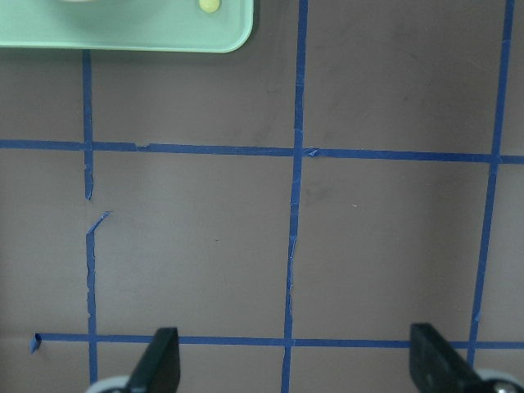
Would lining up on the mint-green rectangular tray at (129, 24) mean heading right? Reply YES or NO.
NO.

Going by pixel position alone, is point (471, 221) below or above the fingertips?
Above.

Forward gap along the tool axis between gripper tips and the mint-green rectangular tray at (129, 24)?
28.1 centimetres.

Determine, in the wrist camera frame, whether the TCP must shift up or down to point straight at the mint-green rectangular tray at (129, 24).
Up.

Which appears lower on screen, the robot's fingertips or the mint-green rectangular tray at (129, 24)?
The robot's fingertips.

